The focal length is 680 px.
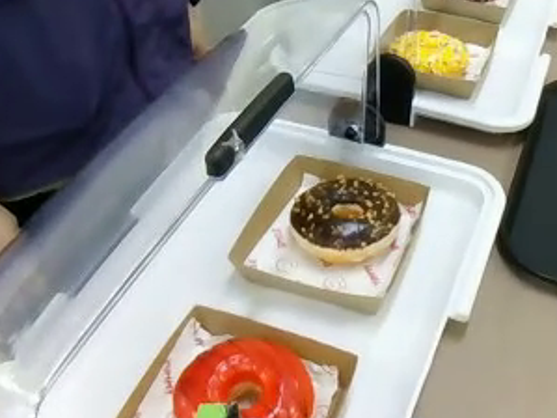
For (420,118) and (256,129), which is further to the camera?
(420,118)

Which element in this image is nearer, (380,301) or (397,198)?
(380,301)

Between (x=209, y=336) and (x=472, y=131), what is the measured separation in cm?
37.7

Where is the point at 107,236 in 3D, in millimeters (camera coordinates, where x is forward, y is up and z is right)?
(338, -14, -88)

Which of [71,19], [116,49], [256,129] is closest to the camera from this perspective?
[256,129]

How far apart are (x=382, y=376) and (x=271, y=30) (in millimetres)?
267

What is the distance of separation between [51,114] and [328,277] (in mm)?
298

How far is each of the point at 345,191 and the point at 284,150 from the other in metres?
0.106

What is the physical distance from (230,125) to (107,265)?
0.103 metres

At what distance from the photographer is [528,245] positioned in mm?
570

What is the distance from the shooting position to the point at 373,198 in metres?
0.577

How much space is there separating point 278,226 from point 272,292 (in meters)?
0.064

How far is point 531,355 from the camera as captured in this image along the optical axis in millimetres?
484

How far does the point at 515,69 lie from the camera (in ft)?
2.560

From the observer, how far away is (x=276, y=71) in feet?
1.405

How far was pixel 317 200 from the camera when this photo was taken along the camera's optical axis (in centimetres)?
57.8

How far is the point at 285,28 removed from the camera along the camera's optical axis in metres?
0.490

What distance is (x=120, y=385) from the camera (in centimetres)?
48.7

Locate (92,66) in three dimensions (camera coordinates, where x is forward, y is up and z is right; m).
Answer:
(0.620, 0.134, -0.180)

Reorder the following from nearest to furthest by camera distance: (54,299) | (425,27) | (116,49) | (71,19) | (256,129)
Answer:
(54,299) < (256,129) < (71,19) < (116,49) < (425,27)

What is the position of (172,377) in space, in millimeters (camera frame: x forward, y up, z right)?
(468, -119, -77)

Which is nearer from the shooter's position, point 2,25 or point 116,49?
point 2,25

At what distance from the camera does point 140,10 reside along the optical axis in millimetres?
668
